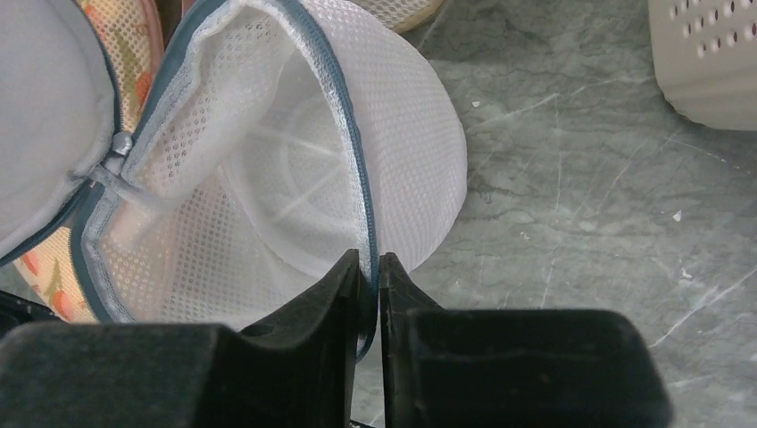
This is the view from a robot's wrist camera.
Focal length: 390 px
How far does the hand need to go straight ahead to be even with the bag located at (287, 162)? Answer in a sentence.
Moving straight along its axis, the tool tip reaches the level of the bag located at (287, 162) after 9.2 centimeters.
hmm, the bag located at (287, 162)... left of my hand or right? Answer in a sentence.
In this image, the bag located at (287, 162) sits on the gripper's left.
